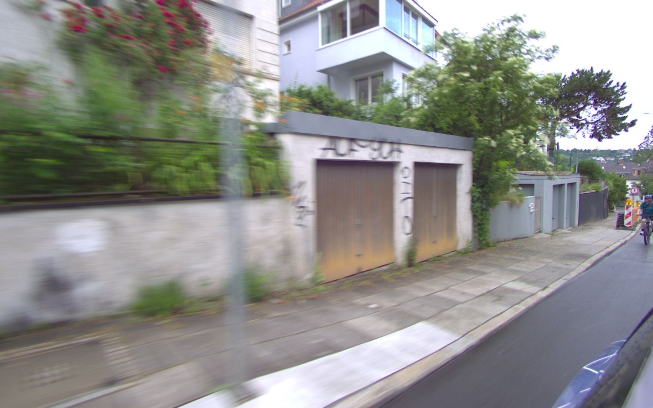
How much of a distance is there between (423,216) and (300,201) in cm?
366

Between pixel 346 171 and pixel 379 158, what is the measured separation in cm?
78

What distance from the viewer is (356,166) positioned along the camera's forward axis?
603 cm

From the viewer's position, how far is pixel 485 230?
942 cm

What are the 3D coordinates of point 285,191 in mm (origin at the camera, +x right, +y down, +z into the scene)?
(-576, -169, 4752)

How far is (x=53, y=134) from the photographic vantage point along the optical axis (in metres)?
3.02

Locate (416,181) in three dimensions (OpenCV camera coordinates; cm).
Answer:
(195, -47, 736)

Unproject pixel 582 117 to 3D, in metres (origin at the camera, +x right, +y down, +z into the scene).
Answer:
(26.12, -8.49, 34.88)

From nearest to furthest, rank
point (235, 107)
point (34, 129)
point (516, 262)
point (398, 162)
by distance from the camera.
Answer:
1. point (235, 107)
2. point (34, 129)
3. point (398, 162)
4. point (516, 262)

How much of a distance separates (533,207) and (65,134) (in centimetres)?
1412

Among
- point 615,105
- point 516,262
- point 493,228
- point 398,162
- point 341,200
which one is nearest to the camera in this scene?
point 341,200

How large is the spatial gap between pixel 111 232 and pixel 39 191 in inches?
30.9

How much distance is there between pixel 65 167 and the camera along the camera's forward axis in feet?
11.3

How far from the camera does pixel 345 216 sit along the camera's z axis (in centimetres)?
591

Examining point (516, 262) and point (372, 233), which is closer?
point (372, 233)

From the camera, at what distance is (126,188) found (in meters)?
3.79

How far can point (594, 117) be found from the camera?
35.4m

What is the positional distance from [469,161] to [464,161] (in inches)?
13.1

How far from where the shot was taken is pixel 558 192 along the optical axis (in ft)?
54.4

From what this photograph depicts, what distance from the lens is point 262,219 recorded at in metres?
4.63

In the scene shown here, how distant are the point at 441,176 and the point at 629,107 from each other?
3791 centimetres

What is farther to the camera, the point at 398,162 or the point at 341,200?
the point at 398,162
